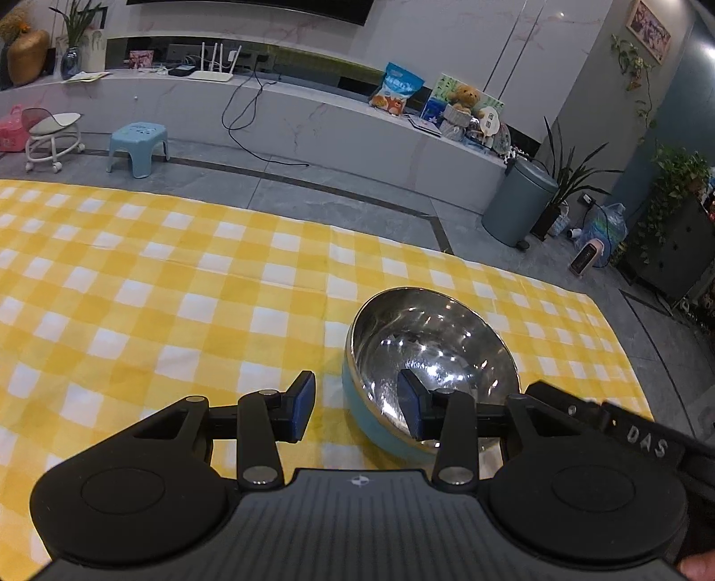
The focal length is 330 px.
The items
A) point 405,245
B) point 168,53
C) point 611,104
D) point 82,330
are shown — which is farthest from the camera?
point 611,104

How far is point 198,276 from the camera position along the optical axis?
0.880ft

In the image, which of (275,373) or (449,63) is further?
(449,63)

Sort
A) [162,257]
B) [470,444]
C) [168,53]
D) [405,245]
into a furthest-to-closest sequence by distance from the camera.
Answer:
[168,53] > [405,245] > [162,257] > [470,444]

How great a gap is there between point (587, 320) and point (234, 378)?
0.51 meters

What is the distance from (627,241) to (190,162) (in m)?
2.80

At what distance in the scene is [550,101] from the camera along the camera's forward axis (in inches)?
52.01

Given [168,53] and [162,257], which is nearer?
[162,257]

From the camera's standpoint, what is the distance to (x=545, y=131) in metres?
1.45

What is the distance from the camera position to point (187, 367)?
0.21 m

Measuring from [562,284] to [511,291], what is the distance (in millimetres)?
1242

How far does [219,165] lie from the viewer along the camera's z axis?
115.8 cm

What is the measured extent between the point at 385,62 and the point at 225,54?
738 millimetres

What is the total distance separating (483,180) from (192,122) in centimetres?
134.6

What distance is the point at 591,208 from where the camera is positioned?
174.8 centimetres

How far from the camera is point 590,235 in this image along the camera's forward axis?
1.72m

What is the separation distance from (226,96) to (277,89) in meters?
0.21

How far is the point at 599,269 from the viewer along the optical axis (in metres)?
1.78

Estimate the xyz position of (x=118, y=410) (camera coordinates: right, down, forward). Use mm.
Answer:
(-157, 73, 169)

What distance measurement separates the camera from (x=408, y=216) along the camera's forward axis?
1292 mm

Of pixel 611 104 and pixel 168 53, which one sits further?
pixel 611 104

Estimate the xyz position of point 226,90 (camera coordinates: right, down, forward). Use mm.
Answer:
(-531, -849, 1091)

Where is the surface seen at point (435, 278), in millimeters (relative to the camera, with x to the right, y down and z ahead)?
(90, -24, 377)
